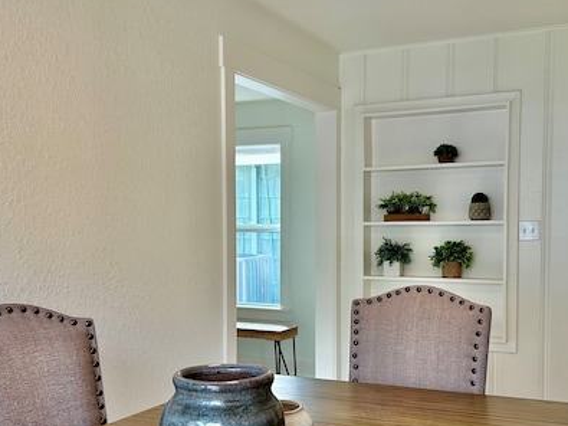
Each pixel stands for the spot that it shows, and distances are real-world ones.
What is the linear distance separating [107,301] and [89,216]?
31 centimetres

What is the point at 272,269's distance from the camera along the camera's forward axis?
16.6ft

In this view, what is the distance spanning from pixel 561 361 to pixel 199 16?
251cm

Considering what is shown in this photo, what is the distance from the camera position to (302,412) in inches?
42.1

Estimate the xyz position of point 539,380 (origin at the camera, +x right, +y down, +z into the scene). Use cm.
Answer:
(140, 91, 342)

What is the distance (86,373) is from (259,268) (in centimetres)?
356

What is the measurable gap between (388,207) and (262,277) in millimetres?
1507

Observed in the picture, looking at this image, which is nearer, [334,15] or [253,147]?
[334,15]

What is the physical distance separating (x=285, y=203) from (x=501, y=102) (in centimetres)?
189

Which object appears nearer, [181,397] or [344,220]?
[181,397]

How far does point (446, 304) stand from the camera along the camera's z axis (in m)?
2.01

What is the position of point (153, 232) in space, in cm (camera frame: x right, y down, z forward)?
(-50, 8, 253)

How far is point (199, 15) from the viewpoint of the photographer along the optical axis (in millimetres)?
2805

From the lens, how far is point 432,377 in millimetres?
1968

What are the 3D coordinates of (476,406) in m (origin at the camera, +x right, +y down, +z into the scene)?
(0.50, 0.50, 1.64)

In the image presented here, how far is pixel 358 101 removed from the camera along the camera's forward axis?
3996mm

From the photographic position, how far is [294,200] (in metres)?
4.94

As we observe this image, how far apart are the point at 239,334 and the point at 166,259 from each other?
1.80 meters

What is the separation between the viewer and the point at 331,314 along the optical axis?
396cm

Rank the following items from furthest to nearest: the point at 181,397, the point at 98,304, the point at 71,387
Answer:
1. the point at 98,304
2. the point at 71,387
3. the point at 181,397

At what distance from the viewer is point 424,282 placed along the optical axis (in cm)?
381

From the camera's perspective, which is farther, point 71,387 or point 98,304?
point 98,304

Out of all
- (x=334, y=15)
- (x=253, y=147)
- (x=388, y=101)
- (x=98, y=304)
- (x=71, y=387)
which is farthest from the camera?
(x=253, y=147)
